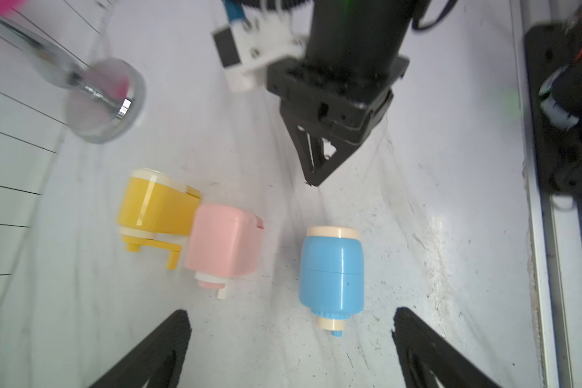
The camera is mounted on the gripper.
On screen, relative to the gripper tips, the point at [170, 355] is lower.
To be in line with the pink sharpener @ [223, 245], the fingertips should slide 5.1 cm left.
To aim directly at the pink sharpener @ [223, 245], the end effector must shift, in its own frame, down.
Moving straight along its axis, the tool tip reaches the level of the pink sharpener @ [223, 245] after 9.9 cm.
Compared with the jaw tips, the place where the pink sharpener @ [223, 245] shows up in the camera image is higher.
